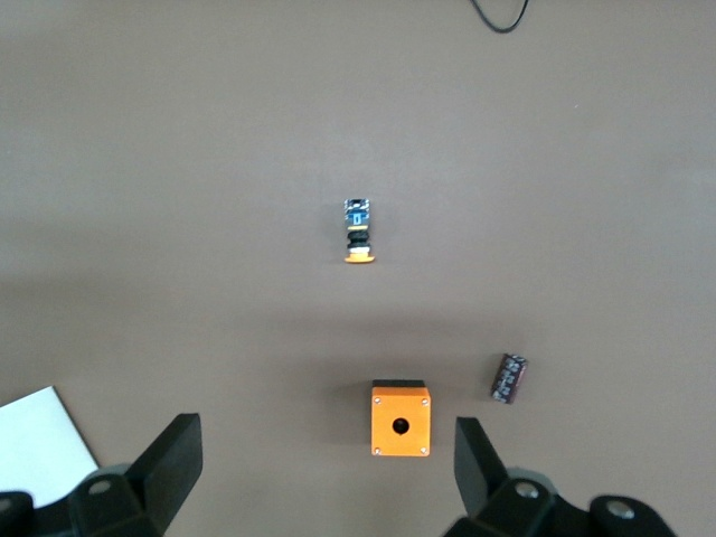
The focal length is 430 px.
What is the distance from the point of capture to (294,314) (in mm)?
596

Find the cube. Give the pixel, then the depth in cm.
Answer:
[402, 420], 54.6 cm

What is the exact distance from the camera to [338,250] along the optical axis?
0.586 metres

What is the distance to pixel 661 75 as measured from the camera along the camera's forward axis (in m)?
0.551

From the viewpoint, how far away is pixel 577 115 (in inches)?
22.01

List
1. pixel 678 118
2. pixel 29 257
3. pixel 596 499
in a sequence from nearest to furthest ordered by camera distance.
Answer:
pixel 596 499 < pixel 678 118 < pixel 29 257

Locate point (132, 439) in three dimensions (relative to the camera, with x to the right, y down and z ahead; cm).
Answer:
(-33.0, 24.4, 62.1)

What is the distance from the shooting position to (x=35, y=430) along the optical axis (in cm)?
56.1

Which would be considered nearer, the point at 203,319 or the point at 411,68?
the point at 411,68

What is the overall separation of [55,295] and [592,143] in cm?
76.3

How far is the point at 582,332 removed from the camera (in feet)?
1.913

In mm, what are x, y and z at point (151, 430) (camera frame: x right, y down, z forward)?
(-301, 230, 618)

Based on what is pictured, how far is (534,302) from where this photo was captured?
58.2 cm

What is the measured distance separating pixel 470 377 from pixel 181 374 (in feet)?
1.325

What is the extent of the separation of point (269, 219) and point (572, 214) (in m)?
0.404

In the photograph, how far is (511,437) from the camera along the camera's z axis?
59.9 centimetres

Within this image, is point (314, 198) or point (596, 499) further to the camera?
point (314, 198)

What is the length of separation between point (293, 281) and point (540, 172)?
35.9 centimetres
